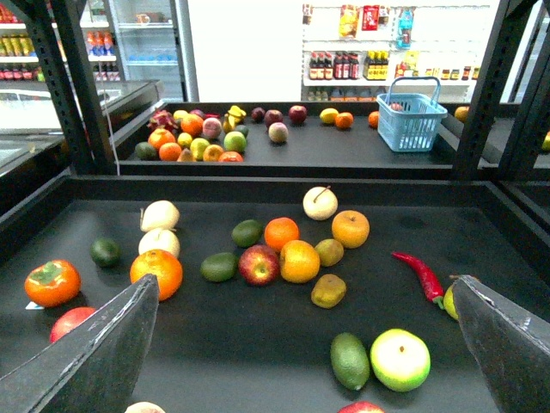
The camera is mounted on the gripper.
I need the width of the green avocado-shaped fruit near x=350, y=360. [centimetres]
About 5.6 cm.
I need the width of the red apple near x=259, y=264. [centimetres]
About 8.0 cm.
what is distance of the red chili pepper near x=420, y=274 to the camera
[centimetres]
Maybe 70.5 cm.
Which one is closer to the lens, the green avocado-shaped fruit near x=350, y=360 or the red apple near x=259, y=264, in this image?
The green avocado-shaped fruit, I think.
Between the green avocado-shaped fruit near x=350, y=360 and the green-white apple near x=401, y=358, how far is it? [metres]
They're about 0.073 m apart.
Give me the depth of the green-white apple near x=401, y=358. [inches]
About 19.3 in.
